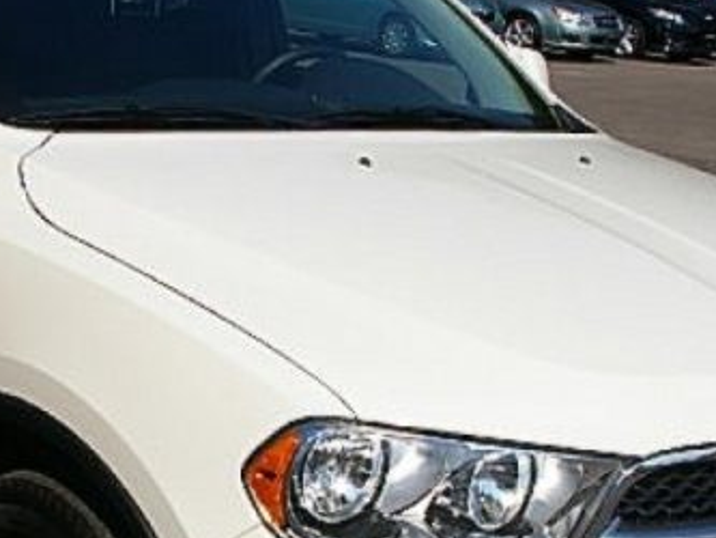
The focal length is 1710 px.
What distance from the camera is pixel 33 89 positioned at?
334 centimetres

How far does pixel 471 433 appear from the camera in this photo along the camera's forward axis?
2.34 m

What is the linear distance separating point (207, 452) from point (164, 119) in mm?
1169

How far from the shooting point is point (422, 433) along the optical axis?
234 centimetres

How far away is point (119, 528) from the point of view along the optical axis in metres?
2.53

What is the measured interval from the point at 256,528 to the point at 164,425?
234 mm

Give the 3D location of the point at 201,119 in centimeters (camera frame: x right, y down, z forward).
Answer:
(-31, -30, 344)

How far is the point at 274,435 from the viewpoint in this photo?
2.33 meters

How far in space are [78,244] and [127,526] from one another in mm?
503

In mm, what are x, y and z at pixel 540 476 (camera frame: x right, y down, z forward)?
(250, 285, 2357)

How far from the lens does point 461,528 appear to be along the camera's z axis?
2.33m

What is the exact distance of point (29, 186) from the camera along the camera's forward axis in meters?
2.95

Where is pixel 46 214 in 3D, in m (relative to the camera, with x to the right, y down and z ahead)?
(-0.52, -0.09, 2.85)

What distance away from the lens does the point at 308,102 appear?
12.2 feet

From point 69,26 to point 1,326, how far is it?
3.17ft

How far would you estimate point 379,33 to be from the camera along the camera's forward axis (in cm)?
418
